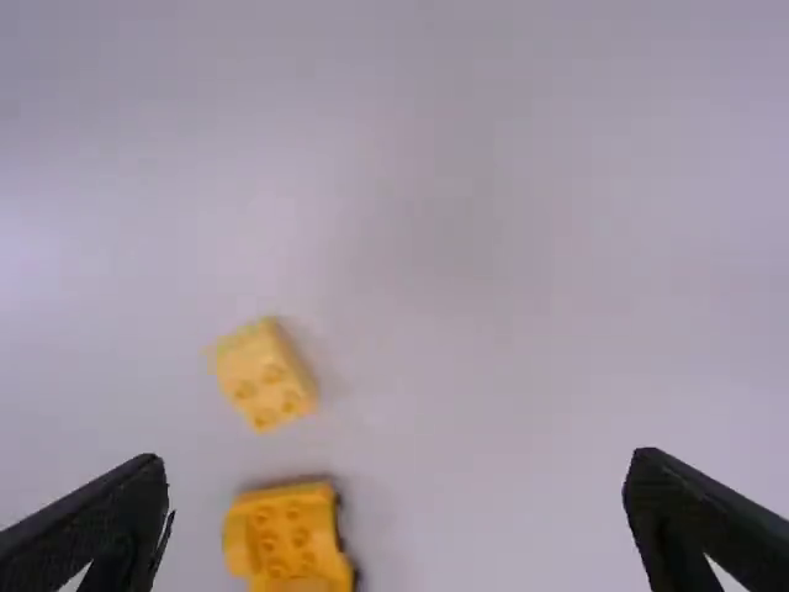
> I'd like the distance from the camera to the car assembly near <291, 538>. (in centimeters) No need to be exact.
Maybe 24 cm.
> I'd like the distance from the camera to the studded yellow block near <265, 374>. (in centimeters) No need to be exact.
Maybe 23 cm.
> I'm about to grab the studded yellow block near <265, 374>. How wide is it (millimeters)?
I'd put it at 40 mm.
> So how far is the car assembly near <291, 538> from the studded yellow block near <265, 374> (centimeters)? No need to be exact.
I'd say 9 cm.
